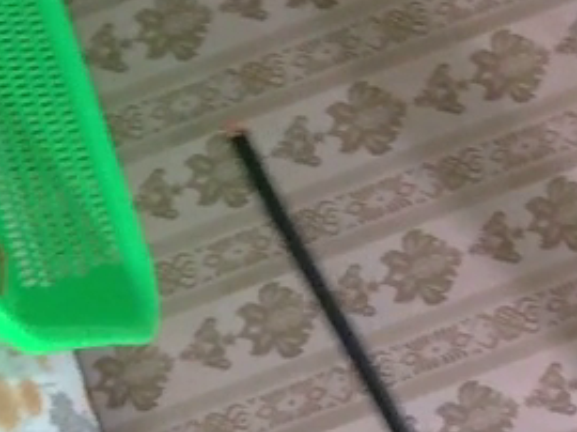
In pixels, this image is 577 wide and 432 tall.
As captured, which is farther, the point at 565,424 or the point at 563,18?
the point at 563,18

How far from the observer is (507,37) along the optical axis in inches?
28.96

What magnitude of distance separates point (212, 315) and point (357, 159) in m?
0.19

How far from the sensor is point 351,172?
0.74 metres

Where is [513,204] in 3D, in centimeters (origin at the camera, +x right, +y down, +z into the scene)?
(19.9, -1.1, 71.6)

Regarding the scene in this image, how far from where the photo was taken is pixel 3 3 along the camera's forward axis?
0.67 meters

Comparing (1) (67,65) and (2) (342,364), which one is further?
(2) (342,364)

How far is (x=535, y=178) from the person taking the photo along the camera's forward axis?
716 millimetres

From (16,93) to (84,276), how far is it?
0.478 feet

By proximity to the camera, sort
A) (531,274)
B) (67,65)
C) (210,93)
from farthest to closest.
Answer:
(210,93) > (531,274) > (67,65)

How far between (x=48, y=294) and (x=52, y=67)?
16.9 centimetres

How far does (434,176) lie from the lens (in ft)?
2.40

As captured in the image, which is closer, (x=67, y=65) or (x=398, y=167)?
(x=67, y=65)

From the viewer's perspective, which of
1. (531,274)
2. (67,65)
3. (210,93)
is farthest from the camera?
(210,93)

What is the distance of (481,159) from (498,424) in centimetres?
23.3

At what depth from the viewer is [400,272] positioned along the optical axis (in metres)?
0.72

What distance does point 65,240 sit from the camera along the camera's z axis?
0.63 m

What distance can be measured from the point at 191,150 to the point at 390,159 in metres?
0.18

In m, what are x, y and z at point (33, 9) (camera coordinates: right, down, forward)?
(-0.186, -0.152, 0.664)

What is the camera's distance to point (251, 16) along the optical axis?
77.6 centimetres

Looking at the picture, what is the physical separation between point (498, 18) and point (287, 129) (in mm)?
213

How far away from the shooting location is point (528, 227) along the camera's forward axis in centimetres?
71.2

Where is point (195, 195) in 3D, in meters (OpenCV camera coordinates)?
(-0.079, -0.017, 0.763)
